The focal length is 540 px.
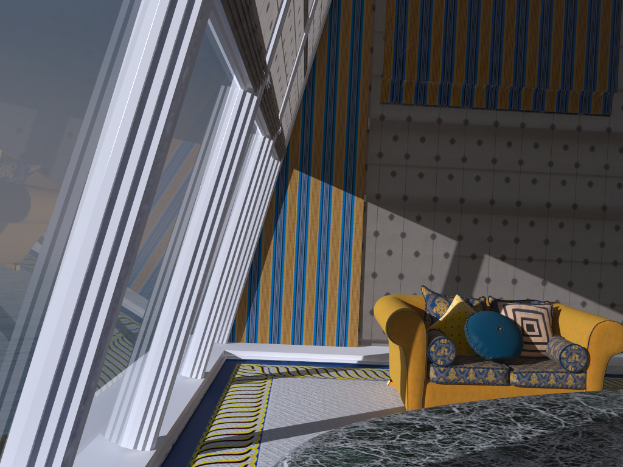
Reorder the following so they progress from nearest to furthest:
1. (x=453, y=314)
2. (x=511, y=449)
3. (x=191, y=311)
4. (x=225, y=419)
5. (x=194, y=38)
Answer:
(x=511, y=449)
(x=194, y=38)
(x=191, y=311)
(x=225, y=419)
(x=453, y=314)

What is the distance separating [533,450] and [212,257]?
97.7 inches

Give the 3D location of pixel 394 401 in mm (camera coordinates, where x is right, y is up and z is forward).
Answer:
(593, -1348, 4479)

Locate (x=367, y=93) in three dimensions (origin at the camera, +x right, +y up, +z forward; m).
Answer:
(0.51, 1.66, 6.12)

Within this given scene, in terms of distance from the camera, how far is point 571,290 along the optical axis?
20.6 feet

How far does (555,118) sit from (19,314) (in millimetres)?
19974

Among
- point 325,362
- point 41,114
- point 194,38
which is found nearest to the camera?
point 194,38

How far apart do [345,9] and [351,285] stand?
10.3 feet

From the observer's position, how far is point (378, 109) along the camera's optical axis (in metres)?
6.16

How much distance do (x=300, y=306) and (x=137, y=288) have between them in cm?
1679

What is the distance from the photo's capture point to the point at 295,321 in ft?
20.1

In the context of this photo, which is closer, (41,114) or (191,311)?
(191,311)

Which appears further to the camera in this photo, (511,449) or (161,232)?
(161,232)

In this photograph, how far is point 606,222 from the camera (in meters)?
6.27

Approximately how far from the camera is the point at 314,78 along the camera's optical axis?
6098mm

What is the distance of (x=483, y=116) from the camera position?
244 inches

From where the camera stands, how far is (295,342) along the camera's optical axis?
614 cm

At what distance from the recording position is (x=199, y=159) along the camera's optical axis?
22.1m

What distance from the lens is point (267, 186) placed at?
19.7ft

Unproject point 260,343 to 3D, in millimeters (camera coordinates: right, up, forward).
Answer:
(-715, -1181, 6123)

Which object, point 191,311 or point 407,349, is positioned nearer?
point 191,311

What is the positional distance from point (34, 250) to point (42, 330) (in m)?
18.8

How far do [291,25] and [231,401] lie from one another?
113 inches
